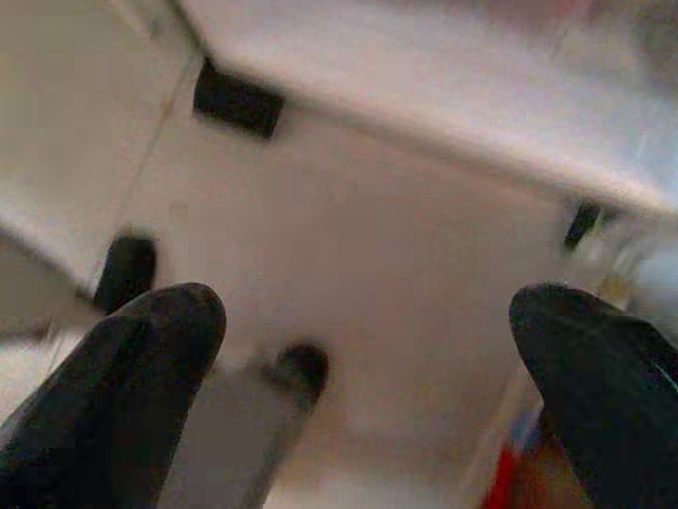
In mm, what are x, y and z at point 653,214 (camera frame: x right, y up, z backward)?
(368, 47, -555)

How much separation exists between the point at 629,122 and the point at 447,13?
0.250 m

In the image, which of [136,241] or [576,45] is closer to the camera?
[576,45]

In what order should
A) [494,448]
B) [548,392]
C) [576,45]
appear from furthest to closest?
[494,448]
[576,45]
[548,392]

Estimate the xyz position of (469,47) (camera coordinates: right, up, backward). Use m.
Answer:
(0.153, 0.242, -0.556)

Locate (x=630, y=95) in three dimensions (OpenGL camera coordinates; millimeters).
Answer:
(327, 178, -533)

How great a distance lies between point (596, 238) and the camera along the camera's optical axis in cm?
61.2

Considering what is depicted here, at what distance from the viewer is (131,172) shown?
2.299 ft

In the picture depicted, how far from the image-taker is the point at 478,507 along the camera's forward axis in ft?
2.035

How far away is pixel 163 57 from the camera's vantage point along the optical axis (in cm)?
71.9

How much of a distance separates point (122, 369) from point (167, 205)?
0.666m

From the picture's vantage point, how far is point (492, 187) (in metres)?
0.649

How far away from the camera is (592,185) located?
0.561m

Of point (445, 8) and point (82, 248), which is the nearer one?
point (445, 8)

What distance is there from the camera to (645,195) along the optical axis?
1.817 feet

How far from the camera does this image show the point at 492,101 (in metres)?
0.574

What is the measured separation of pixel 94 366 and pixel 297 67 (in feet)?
1.954

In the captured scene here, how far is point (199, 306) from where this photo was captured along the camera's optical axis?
0.095m

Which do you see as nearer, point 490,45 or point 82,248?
point 490,45

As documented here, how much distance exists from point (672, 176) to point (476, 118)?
0.768 feet

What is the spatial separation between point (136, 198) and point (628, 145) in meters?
0.651

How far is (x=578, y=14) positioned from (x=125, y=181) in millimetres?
610

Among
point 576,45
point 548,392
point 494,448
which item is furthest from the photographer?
point 494,448
